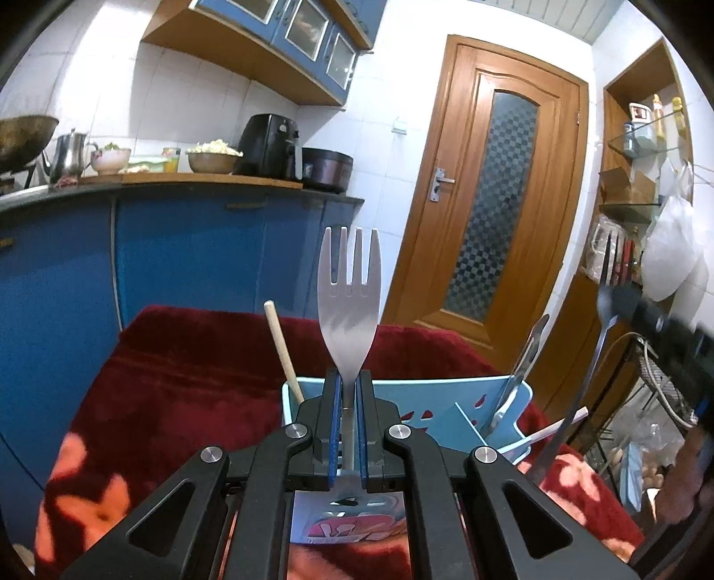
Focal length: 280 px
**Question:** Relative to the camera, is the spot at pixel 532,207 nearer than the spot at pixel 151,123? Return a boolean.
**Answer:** false

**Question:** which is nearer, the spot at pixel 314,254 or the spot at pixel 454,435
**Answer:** the spot at pixel 454,435

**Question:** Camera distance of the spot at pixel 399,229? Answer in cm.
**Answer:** 139.7 cm

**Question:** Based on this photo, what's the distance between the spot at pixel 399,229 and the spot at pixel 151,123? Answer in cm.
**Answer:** 125.8 cm

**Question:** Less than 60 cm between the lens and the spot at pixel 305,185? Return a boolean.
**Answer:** false

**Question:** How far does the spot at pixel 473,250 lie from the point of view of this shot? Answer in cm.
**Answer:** 130.0 cm

